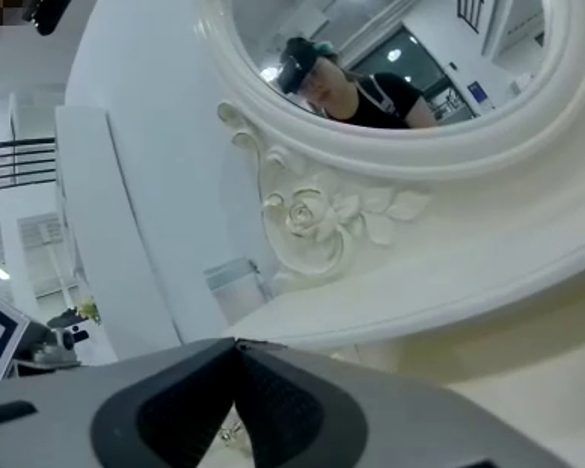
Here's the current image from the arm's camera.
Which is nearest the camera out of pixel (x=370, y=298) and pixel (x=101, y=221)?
Pixel (x=370, y=298), by the look of it.
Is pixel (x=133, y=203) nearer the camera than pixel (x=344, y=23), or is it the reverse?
Looks like pixel (x=344, y=23).
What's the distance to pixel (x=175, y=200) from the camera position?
About 58.2 cm.
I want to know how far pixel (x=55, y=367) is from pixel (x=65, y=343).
roughly 4.6 cm
